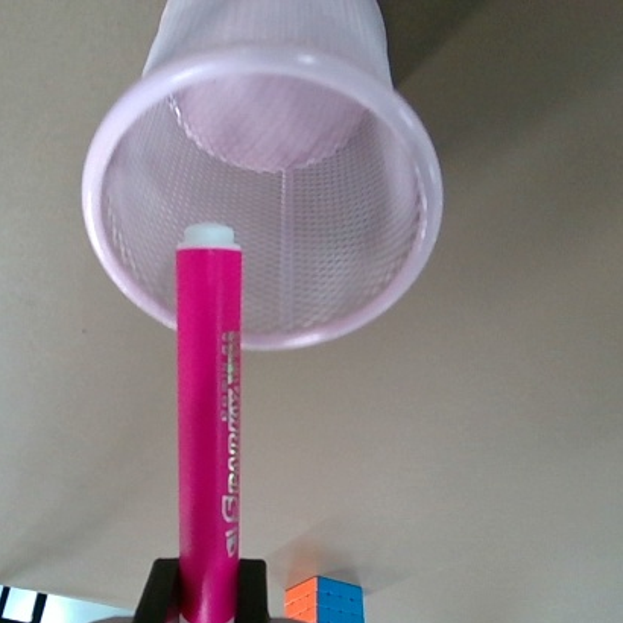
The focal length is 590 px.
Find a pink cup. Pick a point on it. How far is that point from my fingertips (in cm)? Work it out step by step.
Where the fingertips would meet: pixel (207, 593), depth ~ 16.4 cm
Pink cup: pixel (263, 213), depth ~ 21.3 cm
Ahead = object depth - fingertip depth = 21.3 - 16.4 = 4.9 cm
Right of the fingertips ~ 1.7 cm
Down from the fingertips ~ -11.9 cm
Total distance = sqrt(ahead**2 + right**2 + down**2) = sqrt(4.9**2 + 1.7**2 + (-11.9)**2) = 13.0 cm
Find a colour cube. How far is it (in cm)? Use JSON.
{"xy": [324, 605], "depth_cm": 58.9}
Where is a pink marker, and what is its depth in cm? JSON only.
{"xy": [208, 424], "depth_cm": 13.0}
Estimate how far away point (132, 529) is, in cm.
52.3
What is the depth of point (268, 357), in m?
0.332
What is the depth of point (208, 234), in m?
0.122
